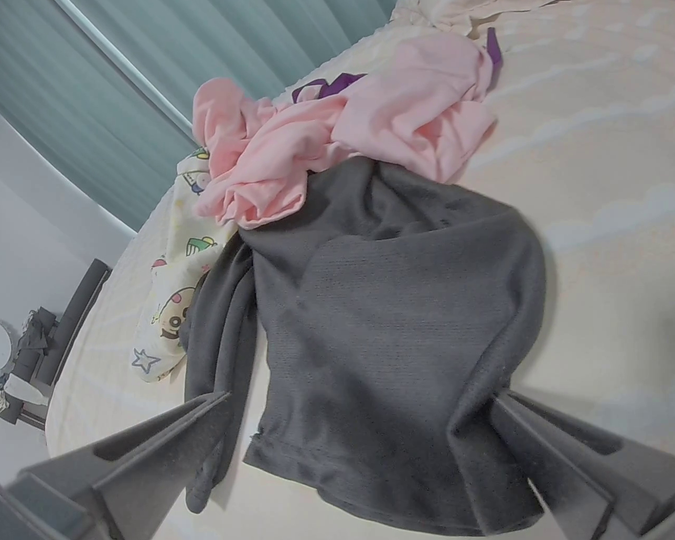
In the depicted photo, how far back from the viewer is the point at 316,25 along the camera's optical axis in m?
0.98

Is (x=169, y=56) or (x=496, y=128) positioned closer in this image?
(x=496, y=128)

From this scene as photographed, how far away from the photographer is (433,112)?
0.16 metres

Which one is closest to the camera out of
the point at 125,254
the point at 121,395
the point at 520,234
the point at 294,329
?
the point at 520,234

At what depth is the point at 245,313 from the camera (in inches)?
7.35

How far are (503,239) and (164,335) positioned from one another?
253mm

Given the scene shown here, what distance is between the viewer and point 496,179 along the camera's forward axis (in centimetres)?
13.9

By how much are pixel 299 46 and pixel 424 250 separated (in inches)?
56.84

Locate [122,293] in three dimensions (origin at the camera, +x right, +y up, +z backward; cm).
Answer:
(-61.3, -7.1, -66.0)

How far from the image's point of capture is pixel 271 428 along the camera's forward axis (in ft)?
0.40

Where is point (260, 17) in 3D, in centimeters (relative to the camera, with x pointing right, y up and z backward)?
(-37.3, 117.4, -95.1)

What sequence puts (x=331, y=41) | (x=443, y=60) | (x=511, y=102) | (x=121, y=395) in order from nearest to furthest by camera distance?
(x=511, y=102) → (x=443, y=60) → (x=121, y=395) → (x=331, y=41)

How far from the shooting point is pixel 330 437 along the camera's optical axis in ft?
0.34

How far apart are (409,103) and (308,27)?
1316 mm

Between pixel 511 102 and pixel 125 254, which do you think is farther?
pixel 125 254

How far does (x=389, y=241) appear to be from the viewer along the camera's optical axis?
0.13m

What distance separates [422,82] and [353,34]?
4.117 ft

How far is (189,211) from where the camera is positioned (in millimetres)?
226

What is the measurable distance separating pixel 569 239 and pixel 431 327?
7.7 centimetres

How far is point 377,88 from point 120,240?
304.2 cm

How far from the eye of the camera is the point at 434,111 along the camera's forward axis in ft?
0.53

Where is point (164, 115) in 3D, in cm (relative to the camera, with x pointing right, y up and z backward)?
(-110.8, 96.6, -140.1)

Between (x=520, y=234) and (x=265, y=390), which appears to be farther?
(x=265, y=390)
